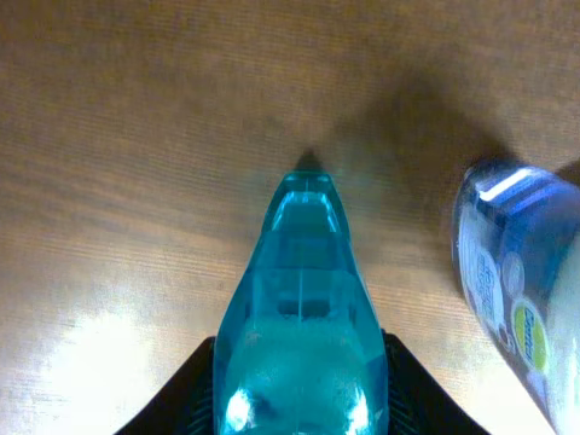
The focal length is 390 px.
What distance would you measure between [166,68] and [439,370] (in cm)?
21.8

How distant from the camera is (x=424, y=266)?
0.670 feet

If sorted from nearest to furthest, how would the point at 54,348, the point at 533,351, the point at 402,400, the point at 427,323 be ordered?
the point at 402,400
the point at 533,351
the point at 427,323
the point at 54,348

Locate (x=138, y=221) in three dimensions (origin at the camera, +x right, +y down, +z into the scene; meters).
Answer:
(-0.082, 0.002, 0.217)

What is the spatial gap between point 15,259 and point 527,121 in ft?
0.94

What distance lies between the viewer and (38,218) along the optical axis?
224 mm

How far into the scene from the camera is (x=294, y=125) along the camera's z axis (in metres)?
0.19

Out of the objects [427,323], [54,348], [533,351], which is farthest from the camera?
[54,348]

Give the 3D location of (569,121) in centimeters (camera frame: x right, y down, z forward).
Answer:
(13.1, -4.5, 17.7)

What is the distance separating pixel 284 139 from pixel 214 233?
63 millimetres

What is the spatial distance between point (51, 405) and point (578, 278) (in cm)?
30.1

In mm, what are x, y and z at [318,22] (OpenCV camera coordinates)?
(13, -90, 179)

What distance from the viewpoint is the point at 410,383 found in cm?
6.8

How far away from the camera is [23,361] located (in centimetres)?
25.2

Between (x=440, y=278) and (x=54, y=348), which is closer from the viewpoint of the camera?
(x=440, y=278)

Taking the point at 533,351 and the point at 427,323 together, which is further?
the point at 427,323

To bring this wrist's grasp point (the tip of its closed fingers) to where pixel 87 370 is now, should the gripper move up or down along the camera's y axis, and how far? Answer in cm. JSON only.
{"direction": "down", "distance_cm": 6.1}

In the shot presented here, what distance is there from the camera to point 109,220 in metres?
0.22

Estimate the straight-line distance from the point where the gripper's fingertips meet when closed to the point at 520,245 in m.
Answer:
0.08

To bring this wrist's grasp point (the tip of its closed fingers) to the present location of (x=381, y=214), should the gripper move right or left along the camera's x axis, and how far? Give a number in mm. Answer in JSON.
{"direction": "right", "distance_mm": 44}

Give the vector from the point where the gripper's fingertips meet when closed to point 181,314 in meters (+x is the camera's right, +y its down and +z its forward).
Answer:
(-0.065, 0.022, 0.134)

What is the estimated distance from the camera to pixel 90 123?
20.5 cm

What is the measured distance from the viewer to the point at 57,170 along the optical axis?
0.704ft

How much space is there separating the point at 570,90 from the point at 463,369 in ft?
0.51

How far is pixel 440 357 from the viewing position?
217 mm

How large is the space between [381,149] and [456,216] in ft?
0.17

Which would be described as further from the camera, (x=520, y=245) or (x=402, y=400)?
(x=520, y=245)
